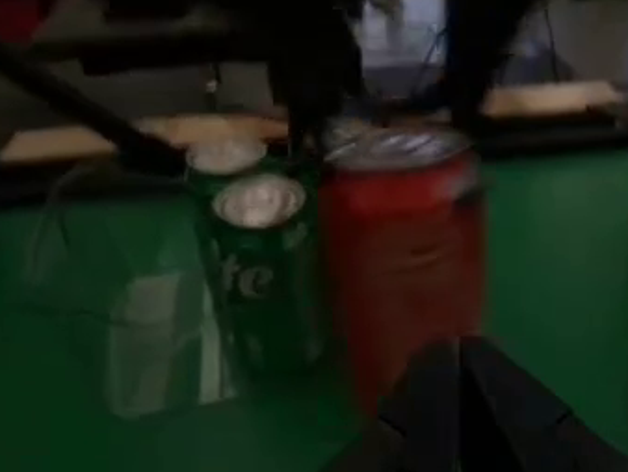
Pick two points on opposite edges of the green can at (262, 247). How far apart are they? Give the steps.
True size ≈ 12.8 cm
Opposite edges: (255, 176), (277, 372)
Size in the image = sqrt((277 - 255)^2 + (372 - 176)^2) = 197 px
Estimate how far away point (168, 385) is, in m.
0.415
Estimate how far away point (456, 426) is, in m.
0.071
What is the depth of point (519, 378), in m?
0.085
